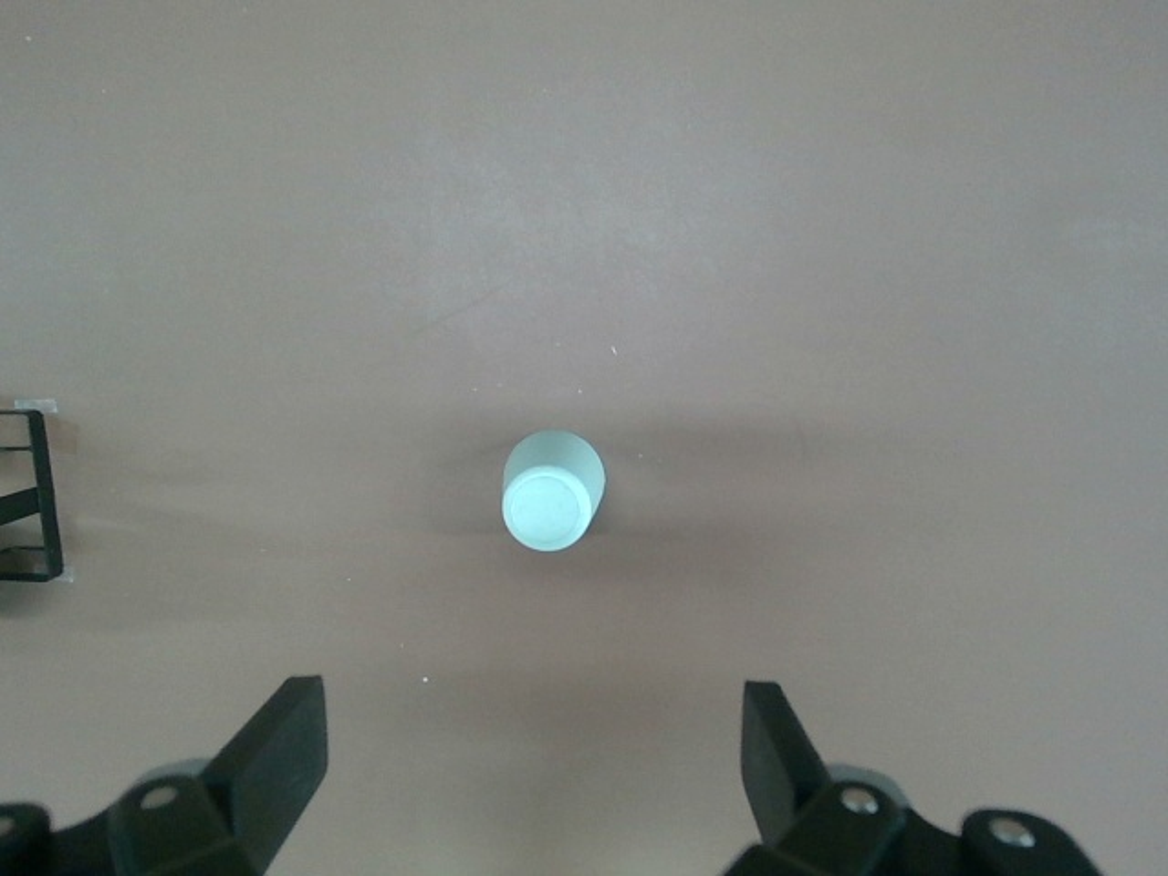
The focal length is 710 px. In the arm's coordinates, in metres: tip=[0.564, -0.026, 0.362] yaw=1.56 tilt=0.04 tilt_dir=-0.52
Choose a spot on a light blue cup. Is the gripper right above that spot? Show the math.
Light blue cup: pixel (553, 473)
Going straight down, the gripper lands at: (576, 461)
Gap right in the image ≈ -0.014 m
Gap up in the image ≈ -0.002 m
Image right, in the arm's axes = (cos(yaw), sin(yaw)) = (cos(1.56), sin(1.56)) = (0.011, 1.000)
Image up, in the arm's axes = (-sin(yaw), cos(yaw)) = (-1.000, 0.011)
Move = gap right × image right + gap up × image up = -0.014 × (0.011, 1.000) + (-0.002) × (-1.000, 0.011) = (0.002, -0.014) m
Target = tip + move = (0.564, -0.026) + (0.002, -0.014) = (0.566, -0.040) m
Length of the move = √(0.002² + (-0.014)²) = 0.014 m
Lined up (within 0.02 m)? 0.014 < 0.02, so yes
